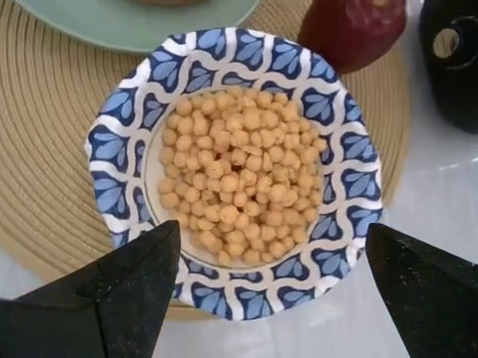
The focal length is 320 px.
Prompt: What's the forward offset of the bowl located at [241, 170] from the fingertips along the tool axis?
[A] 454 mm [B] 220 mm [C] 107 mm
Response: [C]

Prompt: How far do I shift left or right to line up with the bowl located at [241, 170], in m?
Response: 0.013 m left

